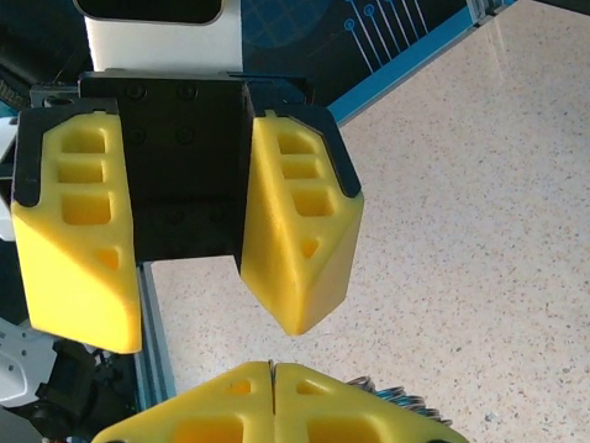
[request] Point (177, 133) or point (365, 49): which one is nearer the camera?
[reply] point (177, 133)
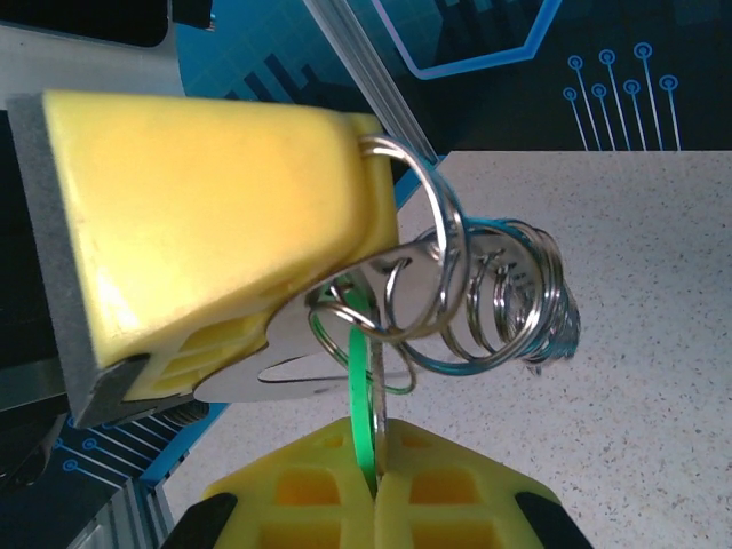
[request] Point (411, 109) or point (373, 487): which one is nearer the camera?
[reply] point (373, 487)
